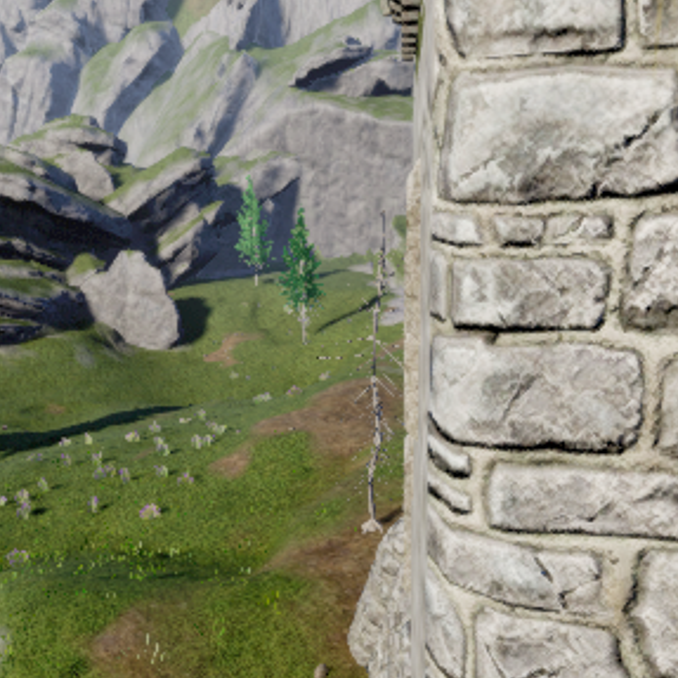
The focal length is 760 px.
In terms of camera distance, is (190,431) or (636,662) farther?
(190,431)

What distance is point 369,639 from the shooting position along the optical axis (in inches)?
609

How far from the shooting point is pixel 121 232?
2714 inches

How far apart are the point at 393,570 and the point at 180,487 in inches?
572

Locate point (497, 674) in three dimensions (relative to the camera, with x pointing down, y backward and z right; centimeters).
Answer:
(181, -427, 82)

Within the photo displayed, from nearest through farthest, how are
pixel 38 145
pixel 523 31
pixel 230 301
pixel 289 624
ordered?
pixel 523 31 → pixel 289 624 → pixel 230 301 → pixel 38 145

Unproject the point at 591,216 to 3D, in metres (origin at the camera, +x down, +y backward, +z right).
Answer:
(-0.56, -3.61, 1.11)

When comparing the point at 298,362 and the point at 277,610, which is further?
the point at 298,362

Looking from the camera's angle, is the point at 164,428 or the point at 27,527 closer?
the point at 27,527

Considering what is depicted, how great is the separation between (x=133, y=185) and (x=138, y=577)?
58075mm

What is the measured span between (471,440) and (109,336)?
2477 inches

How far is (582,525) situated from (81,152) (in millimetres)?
75157

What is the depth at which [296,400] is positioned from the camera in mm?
35004

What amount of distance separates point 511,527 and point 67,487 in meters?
27.4

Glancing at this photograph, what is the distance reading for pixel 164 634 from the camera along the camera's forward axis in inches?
645

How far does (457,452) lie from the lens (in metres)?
4.07

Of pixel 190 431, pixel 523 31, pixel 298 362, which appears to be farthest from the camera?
pixel 298 362

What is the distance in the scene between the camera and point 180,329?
6477 cm

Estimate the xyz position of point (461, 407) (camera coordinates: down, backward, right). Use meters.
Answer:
(0.35, -4.00, 0.60)

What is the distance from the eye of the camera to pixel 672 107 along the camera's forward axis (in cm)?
347

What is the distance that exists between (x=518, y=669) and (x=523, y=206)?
2451 mm

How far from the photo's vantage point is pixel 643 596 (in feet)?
13.3

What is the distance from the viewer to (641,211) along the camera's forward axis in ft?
11.8
